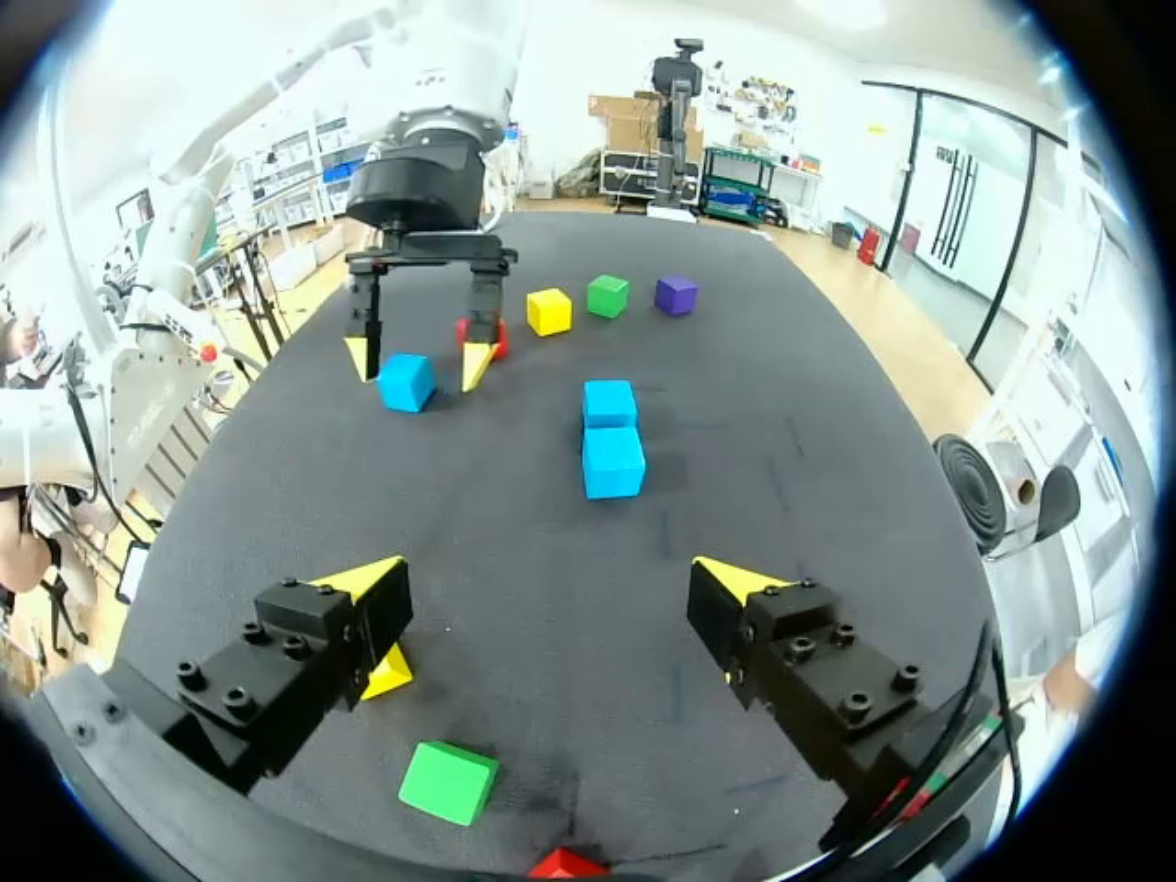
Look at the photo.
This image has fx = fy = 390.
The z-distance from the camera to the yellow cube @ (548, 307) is 32 centimeters.
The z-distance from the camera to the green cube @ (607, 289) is 35 centimeters.
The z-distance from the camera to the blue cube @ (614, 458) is 21 centimeters.
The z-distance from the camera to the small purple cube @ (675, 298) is 36 centimeters.
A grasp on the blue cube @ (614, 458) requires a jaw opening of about 3 centimeters.
